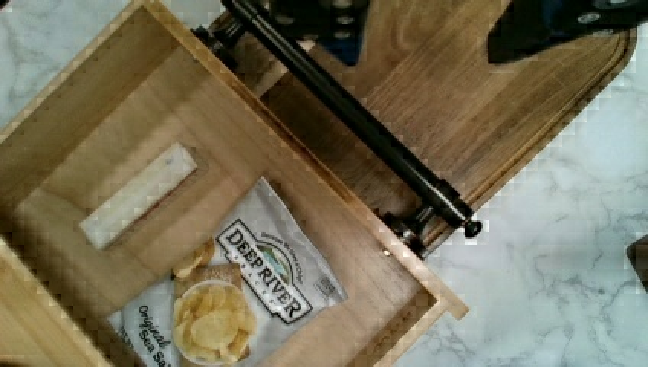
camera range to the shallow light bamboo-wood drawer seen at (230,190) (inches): 17.8
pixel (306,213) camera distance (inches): 17.5
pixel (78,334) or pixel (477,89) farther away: pixel (477,89)
